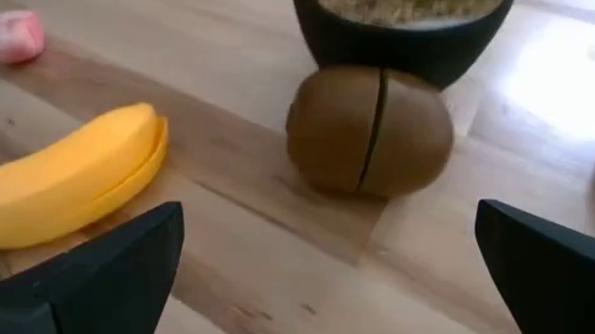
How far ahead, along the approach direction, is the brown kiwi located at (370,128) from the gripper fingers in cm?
The brown kiwi located at (370,128) lies ahead of the gripper tips, along the gripper axis, by 4.1 cm.

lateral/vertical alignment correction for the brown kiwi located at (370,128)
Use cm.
The end effector points straight at the brown kiwi located at (370,128) after shifting 1.5 cm right and 1.2 cm up.

